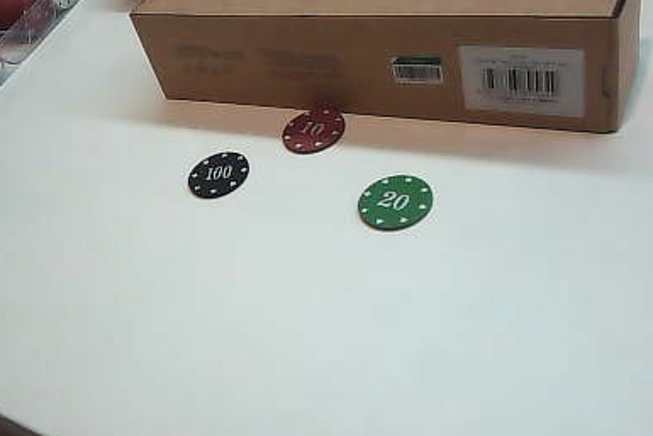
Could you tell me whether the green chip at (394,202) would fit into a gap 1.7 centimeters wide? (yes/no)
No.
